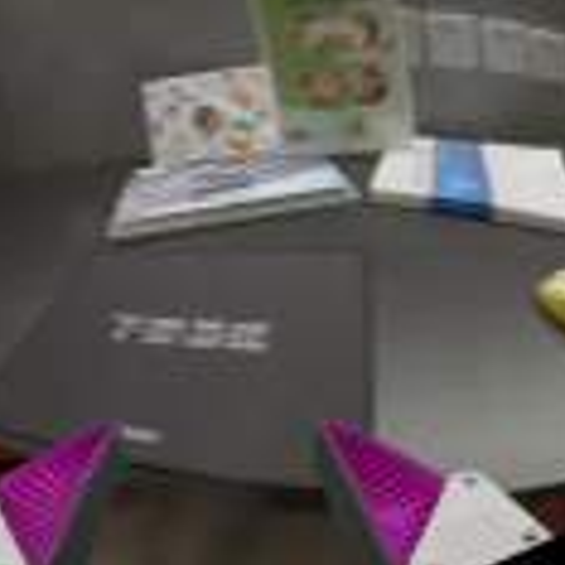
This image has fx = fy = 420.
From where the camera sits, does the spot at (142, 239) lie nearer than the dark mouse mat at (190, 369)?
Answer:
no
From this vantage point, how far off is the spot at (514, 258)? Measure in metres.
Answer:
0.399m
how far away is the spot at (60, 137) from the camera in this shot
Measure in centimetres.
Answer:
73.7cm
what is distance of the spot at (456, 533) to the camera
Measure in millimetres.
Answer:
75mm
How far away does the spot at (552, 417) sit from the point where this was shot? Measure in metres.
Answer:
0.239m
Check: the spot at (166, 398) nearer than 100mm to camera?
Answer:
no
